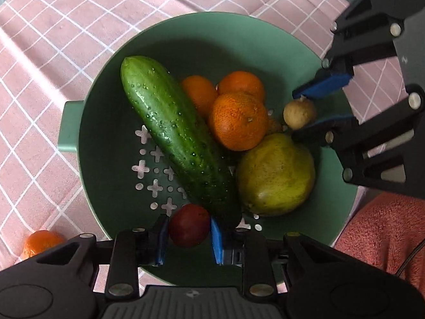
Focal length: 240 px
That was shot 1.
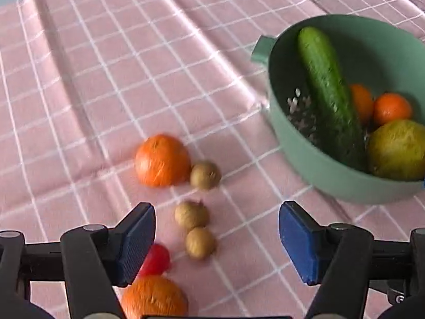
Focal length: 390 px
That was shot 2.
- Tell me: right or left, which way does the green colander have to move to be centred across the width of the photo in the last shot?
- Left
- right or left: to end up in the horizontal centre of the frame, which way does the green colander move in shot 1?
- Right
